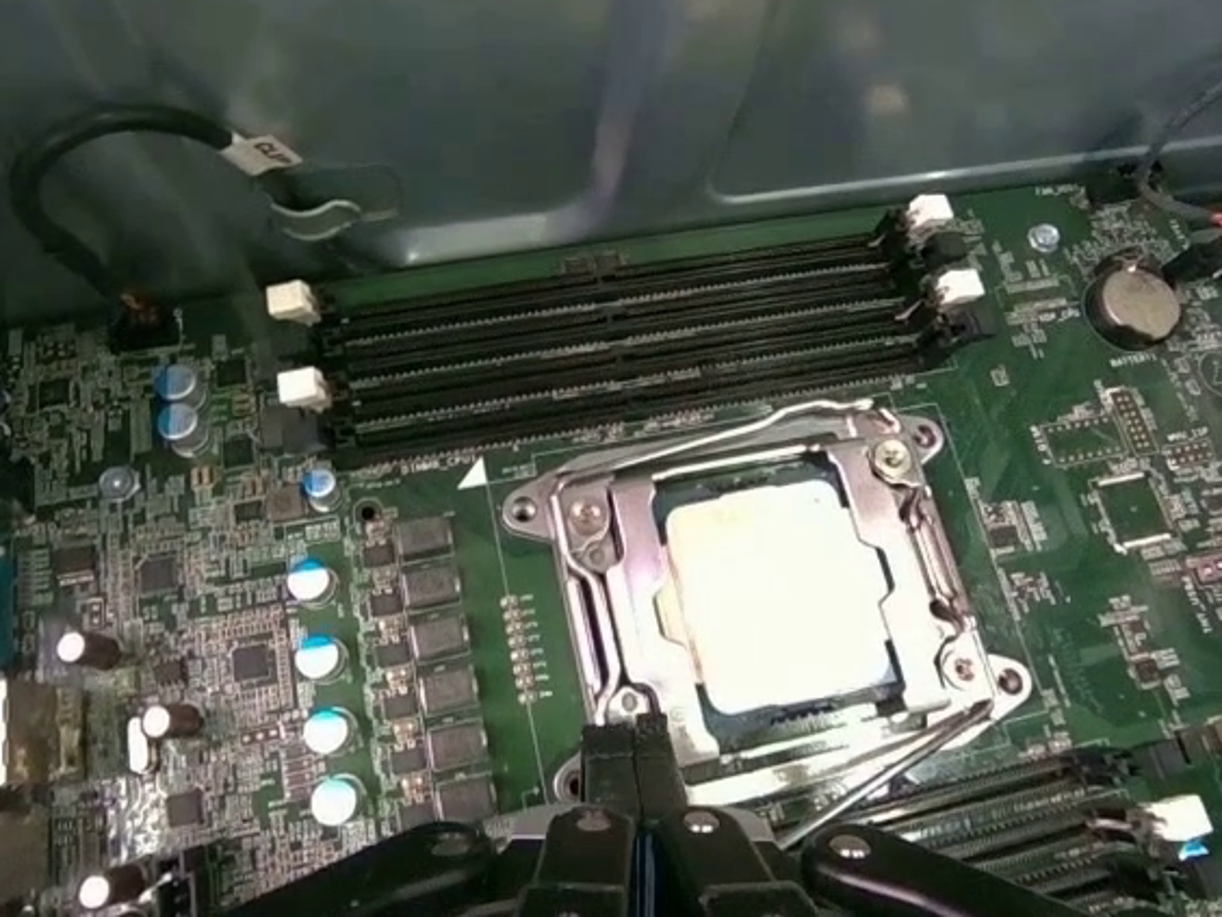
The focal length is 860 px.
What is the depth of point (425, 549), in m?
0.174
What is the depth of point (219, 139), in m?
0.153
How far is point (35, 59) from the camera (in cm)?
13.1
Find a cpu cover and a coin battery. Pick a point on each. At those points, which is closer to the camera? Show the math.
Cpu cover: pixel (616, 599), depth ≈ 17.5 cm
Coin battery: pixel (1140, 304), depth ≈ 21.1 cm
Comparison: 17.5 < 21.1
Answer: cpu cover
